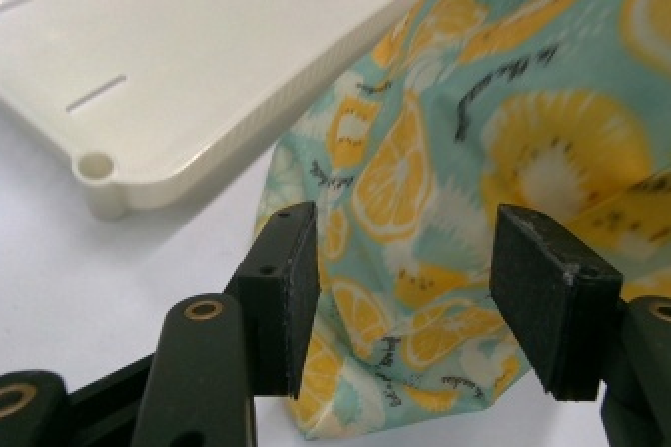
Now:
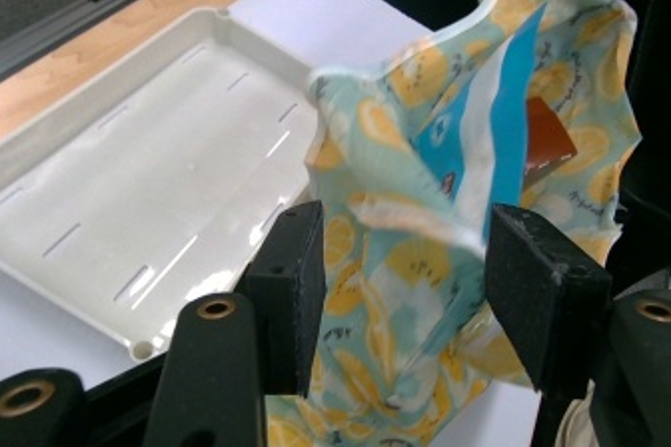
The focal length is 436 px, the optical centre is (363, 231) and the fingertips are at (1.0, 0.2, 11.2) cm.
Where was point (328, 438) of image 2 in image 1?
[373, 355]
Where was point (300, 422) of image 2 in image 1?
[326, 331]
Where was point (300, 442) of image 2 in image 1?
[324, 359]
